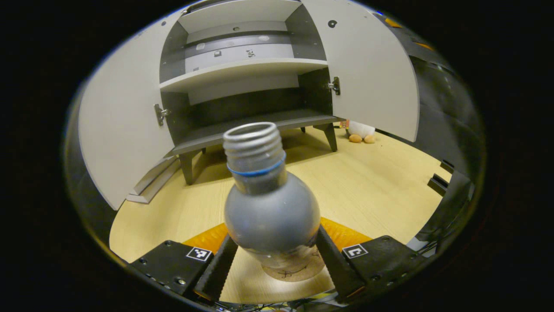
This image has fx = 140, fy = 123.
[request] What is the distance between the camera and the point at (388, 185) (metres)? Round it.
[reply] Roughly 0.22 m
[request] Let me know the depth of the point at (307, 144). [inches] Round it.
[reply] Roughly 18 in
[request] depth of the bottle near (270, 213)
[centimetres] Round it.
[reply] Roughly 7 cm
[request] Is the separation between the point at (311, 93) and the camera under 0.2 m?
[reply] No
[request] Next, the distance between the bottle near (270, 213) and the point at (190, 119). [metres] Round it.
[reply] Roughly 0.53 m
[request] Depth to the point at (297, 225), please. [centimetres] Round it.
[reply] Roughly 7 cm
